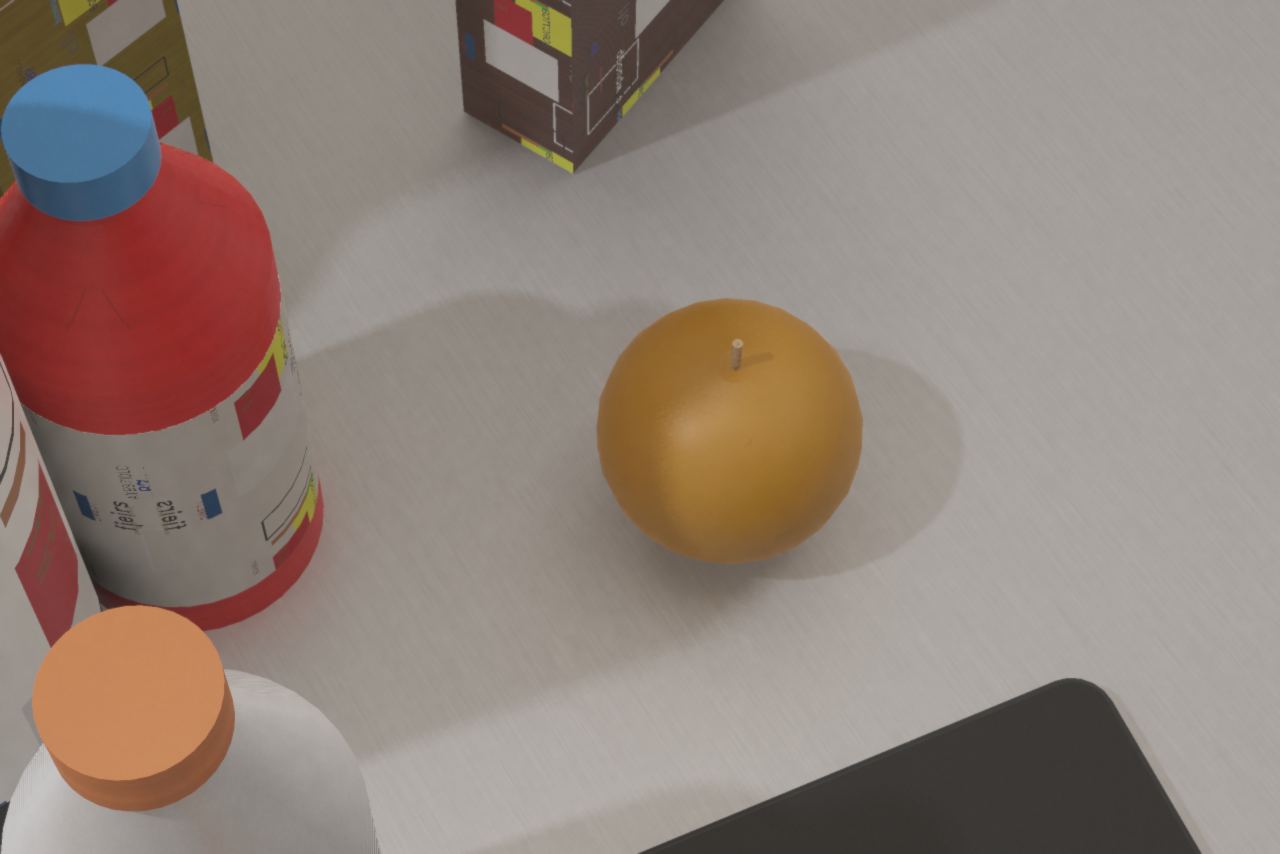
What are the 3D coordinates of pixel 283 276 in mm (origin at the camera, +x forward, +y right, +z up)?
(665, -99, 42)

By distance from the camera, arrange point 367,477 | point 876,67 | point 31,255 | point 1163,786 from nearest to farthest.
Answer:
point 31,255 → point 1163,786 → point 367,477 → point 876,67

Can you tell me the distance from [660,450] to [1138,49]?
22.8cm

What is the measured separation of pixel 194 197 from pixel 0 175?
118 mm

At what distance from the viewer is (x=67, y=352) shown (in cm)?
50.4

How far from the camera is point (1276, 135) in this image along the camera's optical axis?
695 millimetres

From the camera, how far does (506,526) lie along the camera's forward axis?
626mm

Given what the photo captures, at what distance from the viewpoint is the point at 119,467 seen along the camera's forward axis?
535 mm

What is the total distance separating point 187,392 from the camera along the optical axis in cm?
51.6

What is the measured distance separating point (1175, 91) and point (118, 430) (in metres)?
0.341

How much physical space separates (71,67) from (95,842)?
0.567 ft

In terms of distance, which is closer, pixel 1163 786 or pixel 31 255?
pixel 31 255

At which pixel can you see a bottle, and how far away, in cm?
(152, 355), 50.6 cm

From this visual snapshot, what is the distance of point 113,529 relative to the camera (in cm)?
56.3

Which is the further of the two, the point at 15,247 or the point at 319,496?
the point at 319,496

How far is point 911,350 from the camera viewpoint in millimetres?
656

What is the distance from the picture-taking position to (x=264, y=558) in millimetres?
593

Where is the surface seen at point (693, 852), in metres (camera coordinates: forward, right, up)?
(0.572, 0.013, -0.102)
